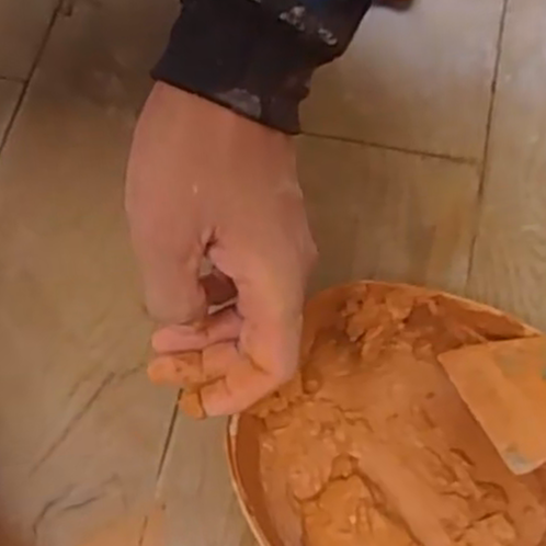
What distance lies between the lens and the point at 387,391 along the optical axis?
44.8 centimetres

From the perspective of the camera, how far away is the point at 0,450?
1.437ft

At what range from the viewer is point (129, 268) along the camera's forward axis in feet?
1.61

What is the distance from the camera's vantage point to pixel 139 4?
0.59 meters

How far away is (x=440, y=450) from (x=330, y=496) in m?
0.07

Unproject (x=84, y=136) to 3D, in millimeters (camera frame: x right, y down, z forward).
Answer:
(-119, -86, 537)

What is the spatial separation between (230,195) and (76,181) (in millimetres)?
251

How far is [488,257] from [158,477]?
0.770ft

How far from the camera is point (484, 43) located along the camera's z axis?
56.6 centimetres

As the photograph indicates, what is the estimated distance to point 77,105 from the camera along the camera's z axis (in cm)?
54.9

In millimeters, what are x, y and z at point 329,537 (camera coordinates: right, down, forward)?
(28, 133, 397)

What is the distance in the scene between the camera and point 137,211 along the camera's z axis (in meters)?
0.30

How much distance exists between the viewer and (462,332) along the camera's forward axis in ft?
1.49

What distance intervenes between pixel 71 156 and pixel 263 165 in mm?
258

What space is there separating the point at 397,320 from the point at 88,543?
0.656ft

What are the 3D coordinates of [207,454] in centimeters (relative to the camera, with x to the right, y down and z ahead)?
(-3.5, 9.9, 43.7)

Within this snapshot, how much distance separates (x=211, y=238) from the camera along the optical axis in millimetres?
309

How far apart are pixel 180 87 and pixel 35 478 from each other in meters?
0.24
